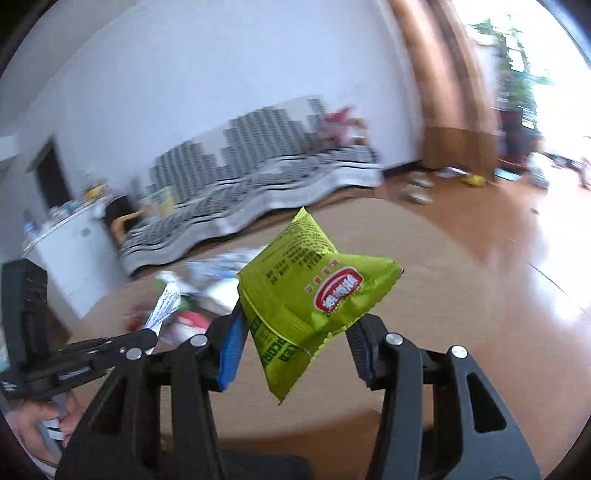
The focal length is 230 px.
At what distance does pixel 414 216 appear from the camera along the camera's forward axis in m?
0.454

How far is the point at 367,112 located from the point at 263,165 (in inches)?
43.15

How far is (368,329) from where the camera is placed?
0.277 ft

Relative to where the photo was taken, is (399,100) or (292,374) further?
(399,100)

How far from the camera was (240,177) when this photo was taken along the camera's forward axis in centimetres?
155.4

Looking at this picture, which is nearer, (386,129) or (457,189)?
(457,189)

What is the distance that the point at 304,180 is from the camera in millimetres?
1119

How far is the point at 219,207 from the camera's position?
1.129 m

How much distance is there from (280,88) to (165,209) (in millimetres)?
1329

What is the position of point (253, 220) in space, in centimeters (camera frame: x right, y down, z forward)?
(-22.1, -10.9, 115.2)

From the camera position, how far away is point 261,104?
156.6 cm

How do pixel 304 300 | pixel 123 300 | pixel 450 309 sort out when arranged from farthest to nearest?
pixel 123 300 > pixel 450 309 > pixel 304 300

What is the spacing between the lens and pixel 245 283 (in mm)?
104

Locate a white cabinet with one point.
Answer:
(74,250)

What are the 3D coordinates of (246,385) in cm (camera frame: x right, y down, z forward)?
(-6.4, 18.2, 24.2)

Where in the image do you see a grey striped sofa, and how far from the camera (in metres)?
(258, 192), 1.116 metres

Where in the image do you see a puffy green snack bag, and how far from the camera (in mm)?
[313, 288], 86 mm

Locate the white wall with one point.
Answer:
(222, 74)

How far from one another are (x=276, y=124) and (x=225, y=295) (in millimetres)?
1520

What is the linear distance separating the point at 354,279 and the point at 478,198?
1710 millimetres

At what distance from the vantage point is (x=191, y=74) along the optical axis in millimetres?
1350
